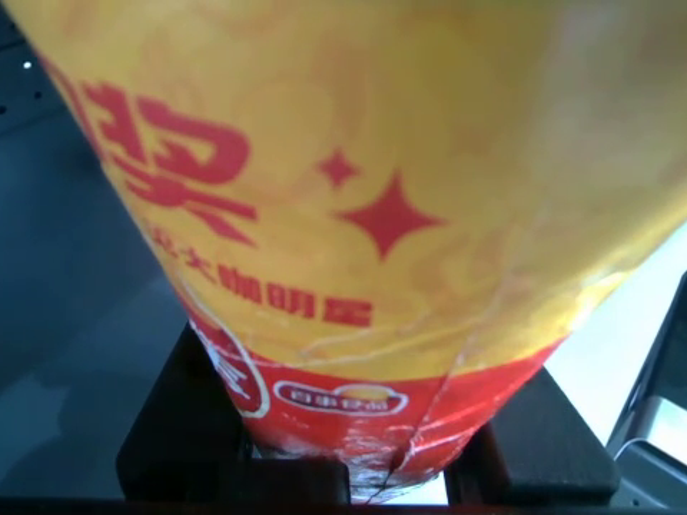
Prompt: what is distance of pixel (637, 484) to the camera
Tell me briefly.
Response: That's 35.1 cm.

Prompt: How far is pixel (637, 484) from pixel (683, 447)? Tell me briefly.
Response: About 4.0 cm apart.

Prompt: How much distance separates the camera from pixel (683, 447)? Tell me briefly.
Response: It's 34.5 cm away.

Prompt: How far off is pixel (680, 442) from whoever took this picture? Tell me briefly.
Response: The camera is 34.7 cm from pixel (680, 442).

